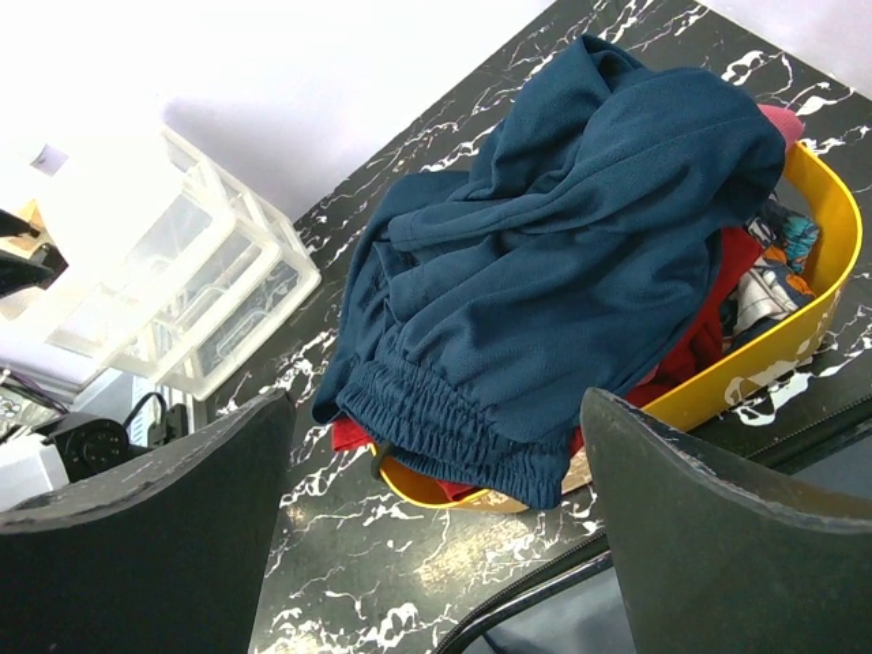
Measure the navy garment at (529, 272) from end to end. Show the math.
True size: about 25.2 cm
Endpoints: (412, 467), (651, 72)
Apparent size = sqrt((651 - 412)^2 + (467 - 72)^2) = 462 px
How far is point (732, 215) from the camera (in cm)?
25.2
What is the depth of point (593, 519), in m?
0.38
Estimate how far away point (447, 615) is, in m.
0.41
